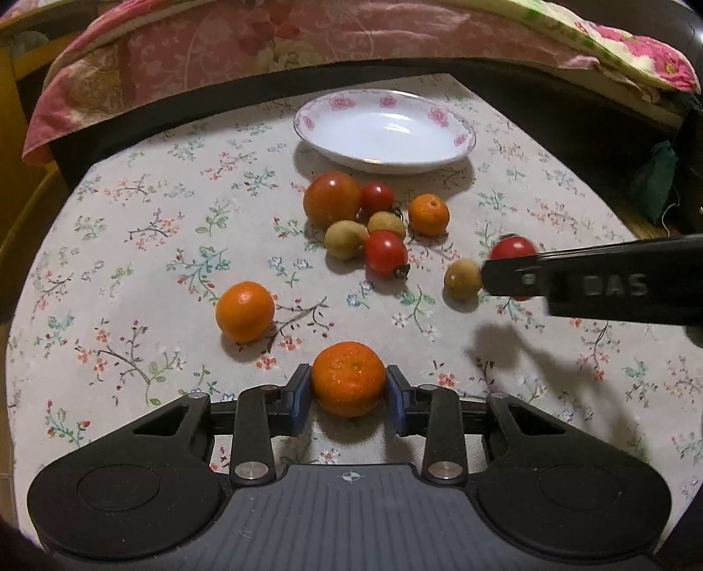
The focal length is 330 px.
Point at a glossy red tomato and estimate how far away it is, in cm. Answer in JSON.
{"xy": [386, 254], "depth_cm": 20.5}
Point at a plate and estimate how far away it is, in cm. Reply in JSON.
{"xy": [384, 131], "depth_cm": 33.4}
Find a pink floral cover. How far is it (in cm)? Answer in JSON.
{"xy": [145, 52], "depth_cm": 26.9}
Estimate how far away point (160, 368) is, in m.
0.170
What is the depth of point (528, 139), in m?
0.367
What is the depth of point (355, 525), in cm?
4.6
